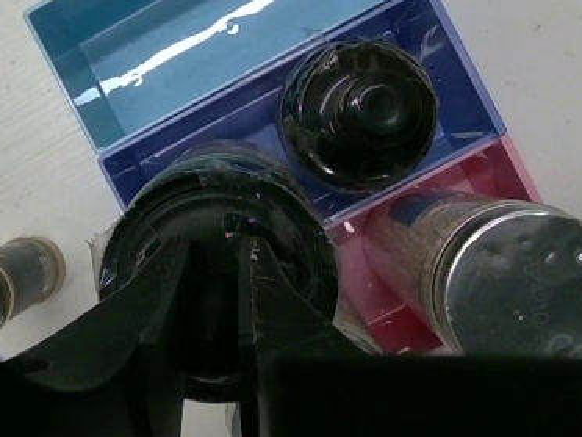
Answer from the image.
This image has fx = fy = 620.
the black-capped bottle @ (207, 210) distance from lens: 15 cm
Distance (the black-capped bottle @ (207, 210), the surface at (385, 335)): 23 cm
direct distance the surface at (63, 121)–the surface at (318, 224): 23 cm
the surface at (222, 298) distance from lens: 13 cm
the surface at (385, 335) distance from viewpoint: 36 cm
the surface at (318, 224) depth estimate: 16 cm
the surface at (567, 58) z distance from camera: 34 cm
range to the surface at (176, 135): 31 cm
